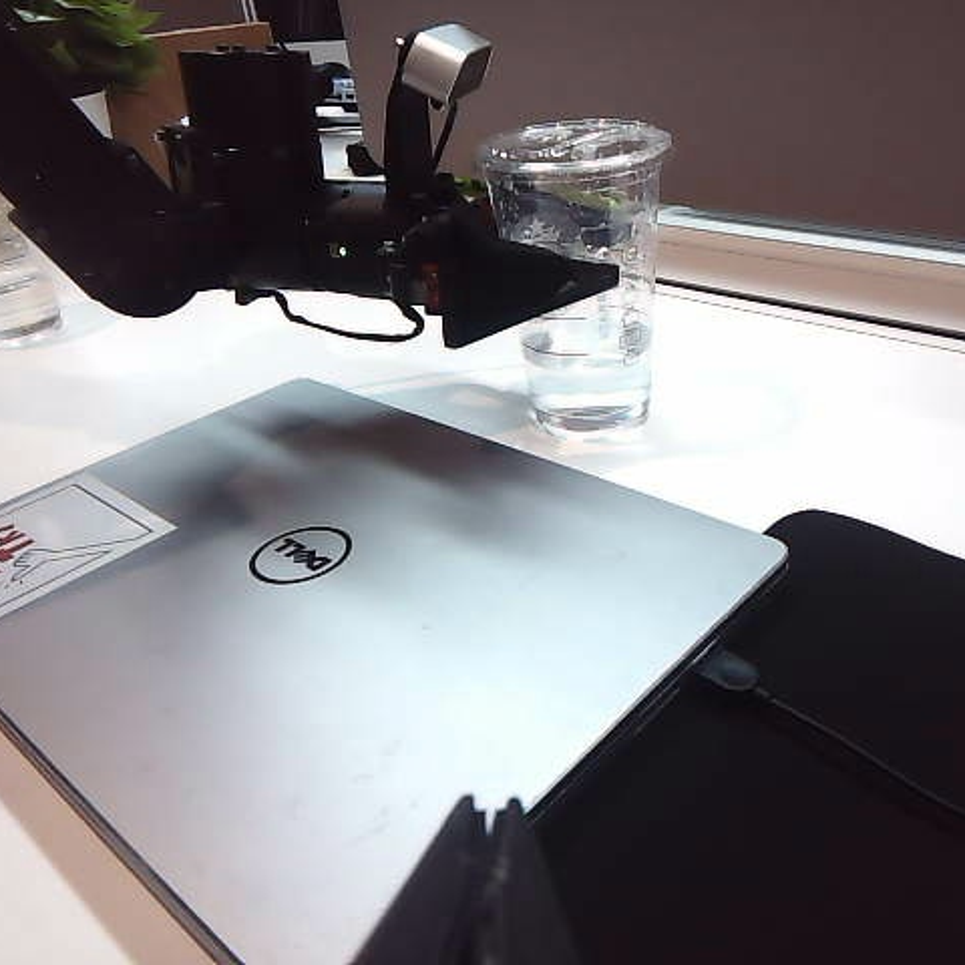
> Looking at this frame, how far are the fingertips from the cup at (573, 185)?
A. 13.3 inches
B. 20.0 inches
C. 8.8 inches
A.
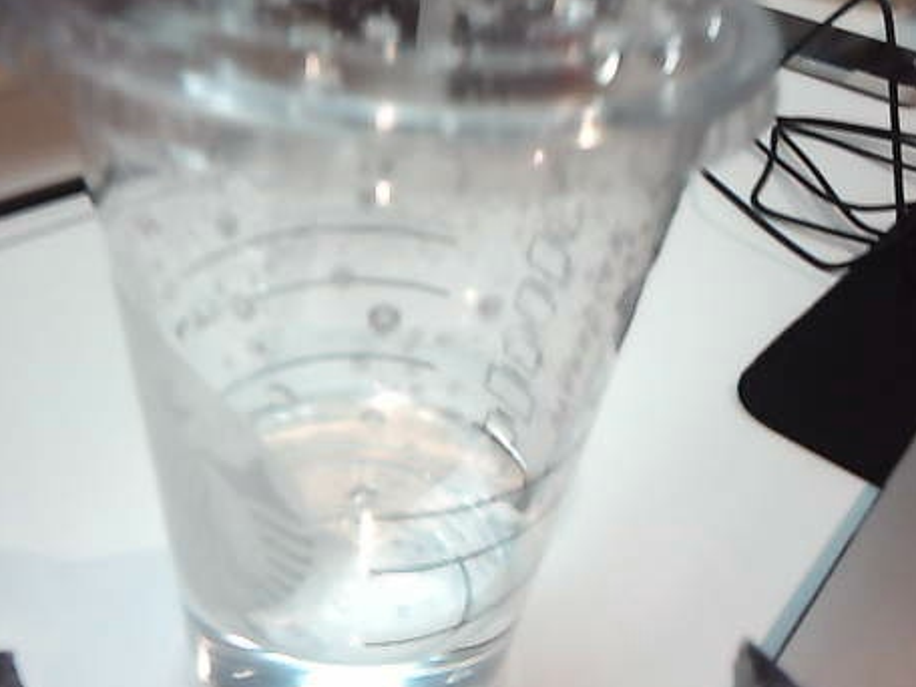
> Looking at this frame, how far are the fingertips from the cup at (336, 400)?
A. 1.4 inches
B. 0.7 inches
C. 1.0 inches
A.
